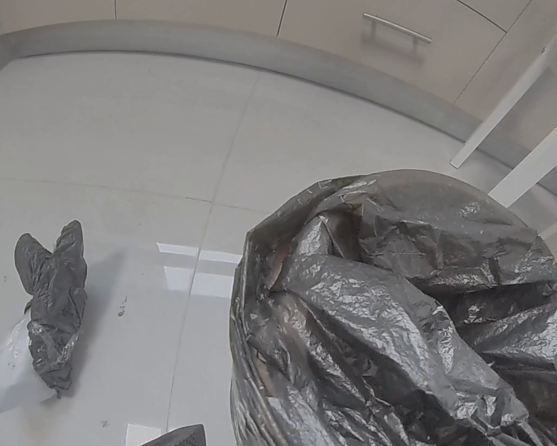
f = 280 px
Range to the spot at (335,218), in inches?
approx. 5.0 inches

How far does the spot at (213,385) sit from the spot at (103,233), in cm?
approx. 25.9 centimetres

